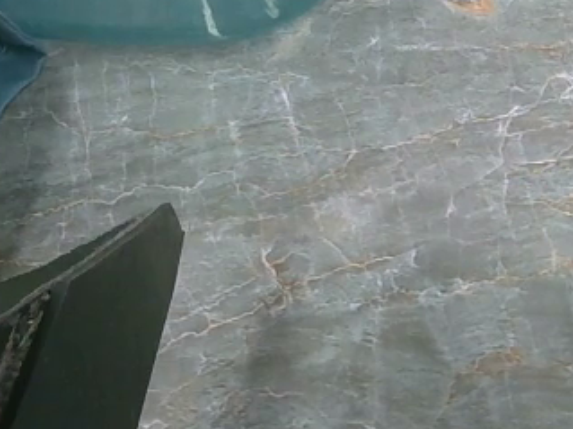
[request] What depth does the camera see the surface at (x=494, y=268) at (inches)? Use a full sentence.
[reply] Relative to the camera, the surface at (x=494, y=268) sits at a depth of 8.9 inches.
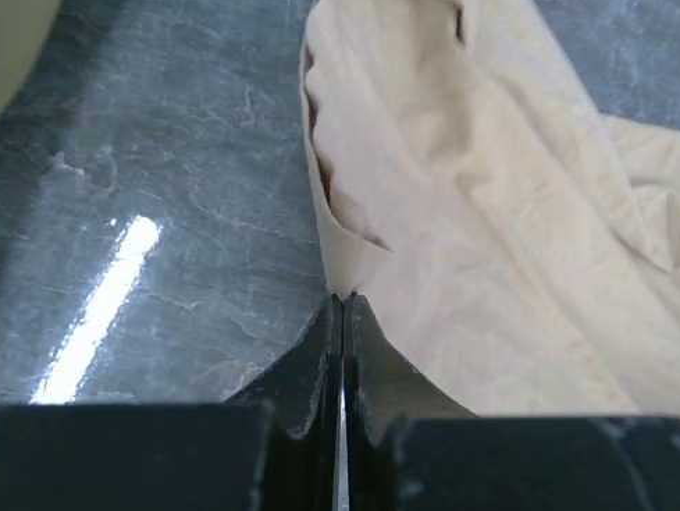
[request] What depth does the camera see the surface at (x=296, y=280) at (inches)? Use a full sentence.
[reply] Relative to the camera, the surface at (x=296, y=280) sits at a depth of 13.1 inches.
